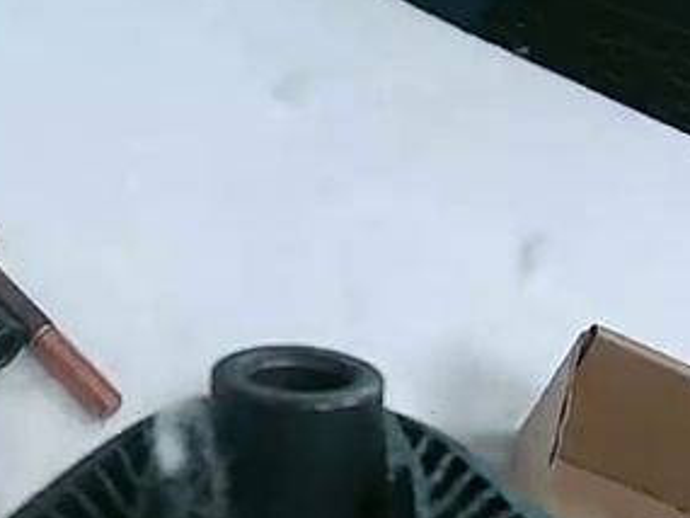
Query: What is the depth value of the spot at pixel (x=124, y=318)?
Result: 12.8 in
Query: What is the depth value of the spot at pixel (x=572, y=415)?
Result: 12.6 in
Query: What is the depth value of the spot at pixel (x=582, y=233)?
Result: 16.4 in
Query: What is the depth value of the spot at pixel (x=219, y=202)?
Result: 14.7 in
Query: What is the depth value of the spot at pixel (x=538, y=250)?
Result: 15.8 in
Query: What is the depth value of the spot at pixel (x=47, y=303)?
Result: 12.6 in
